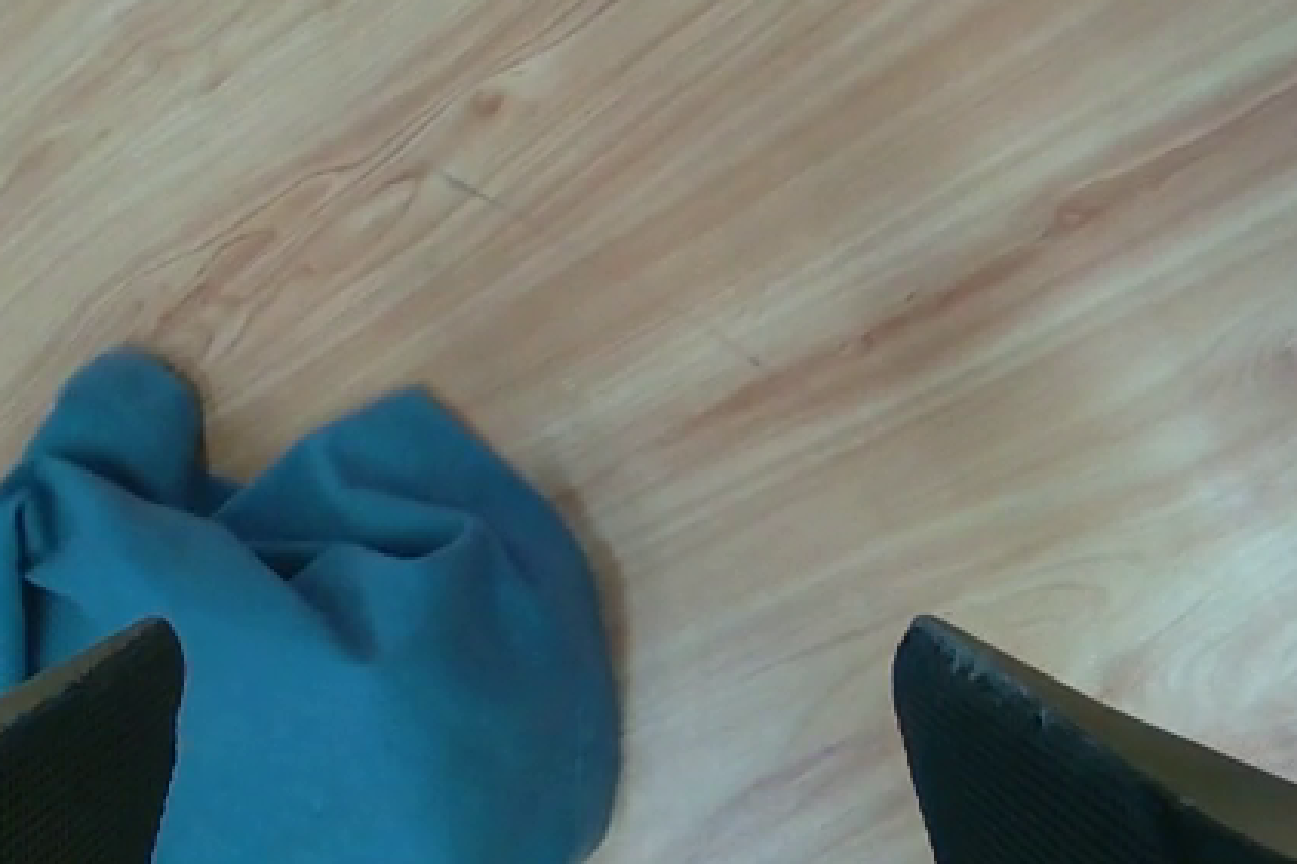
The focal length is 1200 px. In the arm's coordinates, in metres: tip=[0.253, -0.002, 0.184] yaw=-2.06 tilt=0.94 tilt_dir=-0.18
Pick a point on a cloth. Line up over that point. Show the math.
Cloth: at (394, 767)
Where the gripper would land: (807, 567)
Error right in the image ≈ -0.085 m
Error up in the image ≈ -0.045 m
Image right, in the arm's axes = (cos(yaw), sin(yaw)) = (cos(-2.06), sin(-2.06)) = (-0.470, -0.883)
Image up, in the arm's axes = (-sin(yaw), cos(yaw)) = (0.883, -0.470)
Move = error right × image right + error up × image up = -0.085 × (-0.470, -0.883) + (-0.045) × (0.883, -0.470) = (0.000, 0.096) m
Goal = tip + move = (0.253, -0.002) + (0.000, 0.096) = (0.253, 0.094) m
Distance to move = √(0.000² + 0.096²) = 0.096 m
Already lined up (within 0.02 m)? 0.096 ≥ 0.02, so no
